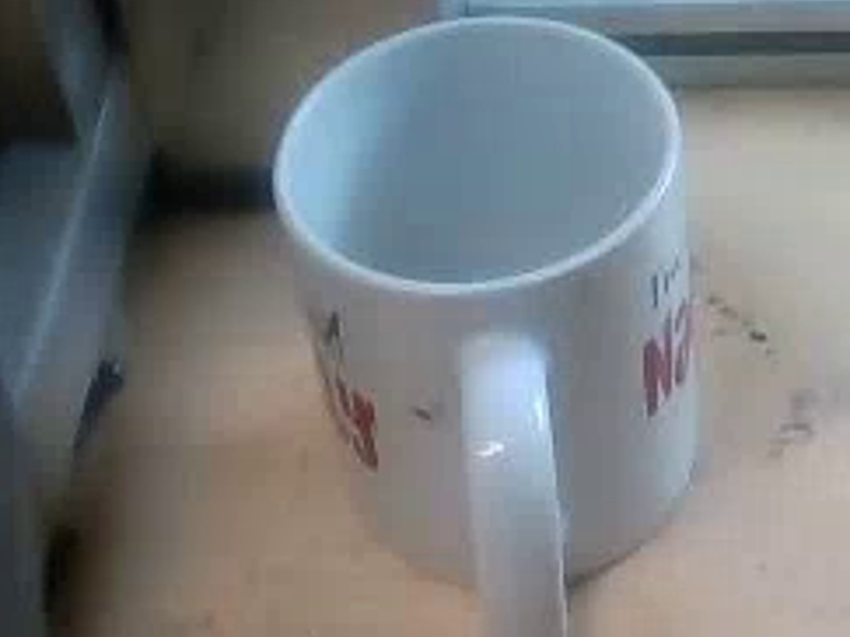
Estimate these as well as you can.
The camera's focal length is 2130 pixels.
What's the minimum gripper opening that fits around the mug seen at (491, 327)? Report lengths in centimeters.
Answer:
Roughly 7.9 cm
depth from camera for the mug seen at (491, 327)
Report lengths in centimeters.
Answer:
Roughly 40.7 cm
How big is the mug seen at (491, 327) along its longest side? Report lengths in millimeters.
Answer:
Roughly 124 mm
